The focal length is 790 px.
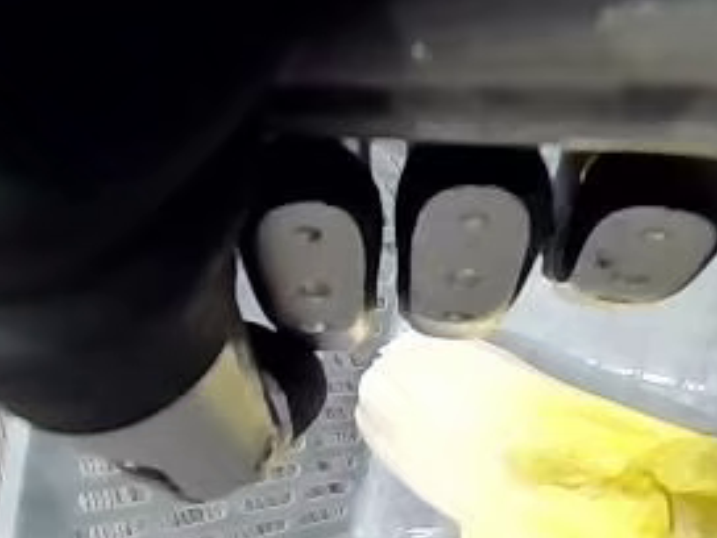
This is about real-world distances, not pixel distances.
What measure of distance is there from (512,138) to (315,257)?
0.029m

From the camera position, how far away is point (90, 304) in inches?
2.42

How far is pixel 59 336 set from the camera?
0.062 metres

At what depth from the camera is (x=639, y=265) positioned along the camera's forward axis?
0.098 meters

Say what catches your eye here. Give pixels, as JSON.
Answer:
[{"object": "yellow vegetable", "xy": [604, 534]}]

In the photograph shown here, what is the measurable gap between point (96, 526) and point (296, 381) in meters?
0.221

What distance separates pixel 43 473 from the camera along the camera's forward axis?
0.897 feet

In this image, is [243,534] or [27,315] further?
[243,534]

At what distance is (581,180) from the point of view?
94mm

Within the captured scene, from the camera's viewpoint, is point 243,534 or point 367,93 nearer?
point 367,93

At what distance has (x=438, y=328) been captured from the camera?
4.14 inches

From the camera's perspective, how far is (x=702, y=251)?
0.094 m

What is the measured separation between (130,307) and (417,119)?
0.093ft

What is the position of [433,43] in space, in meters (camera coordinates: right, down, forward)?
(0.006, -0.017, 0.065)

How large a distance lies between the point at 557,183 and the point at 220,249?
0.150 ft

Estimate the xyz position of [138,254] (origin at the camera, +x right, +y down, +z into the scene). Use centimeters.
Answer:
(-1.7, -0.1, 6.1)

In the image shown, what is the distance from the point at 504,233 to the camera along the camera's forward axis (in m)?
0.091
